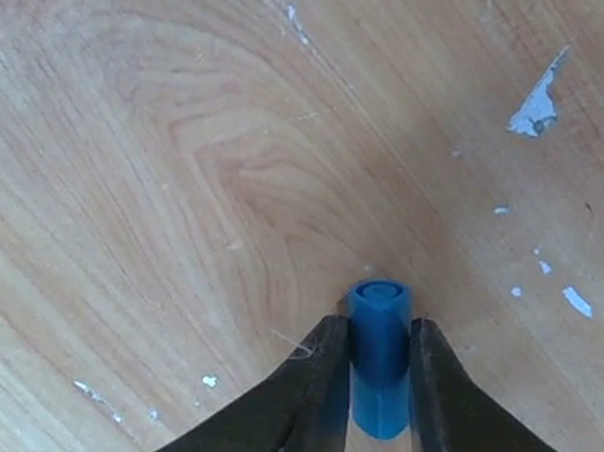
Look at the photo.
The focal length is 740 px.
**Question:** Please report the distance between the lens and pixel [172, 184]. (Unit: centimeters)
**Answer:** 14 cm or so.

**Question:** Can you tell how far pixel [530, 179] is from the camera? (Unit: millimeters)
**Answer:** That's 140 mm.

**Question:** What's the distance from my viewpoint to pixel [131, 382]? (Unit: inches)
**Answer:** Its depth is about 6 in.

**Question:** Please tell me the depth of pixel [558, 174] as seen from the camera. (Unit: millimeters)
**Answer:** Looks like 139 mm.

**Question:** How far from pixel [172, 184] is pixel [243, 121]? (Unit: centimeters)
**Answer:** My estimate is 2 cm.

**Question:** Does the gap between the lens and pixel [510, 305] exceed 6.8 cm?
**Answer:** Yes.

